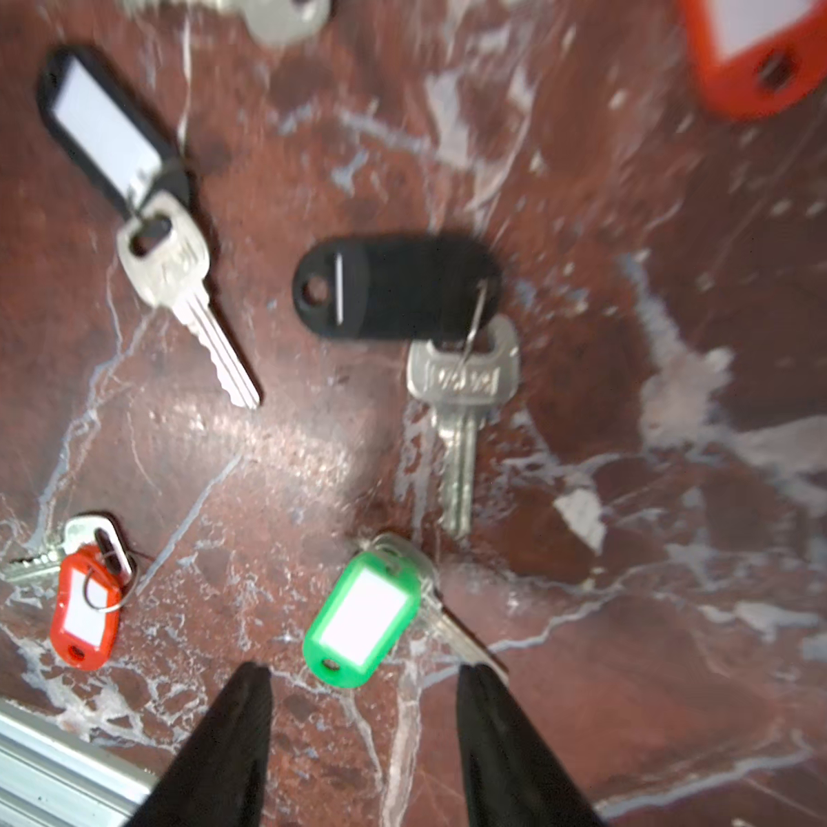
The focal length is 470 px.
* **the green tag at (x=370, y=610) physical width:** 2.0 cm
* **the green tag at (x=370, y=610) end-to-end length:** 4.0 cm
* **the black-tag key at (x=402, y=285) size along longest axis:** 4.9 cm
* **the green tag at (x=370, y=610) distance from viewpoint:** 11.8 cm
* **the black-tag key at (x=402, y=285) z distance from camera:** 10.6 cm
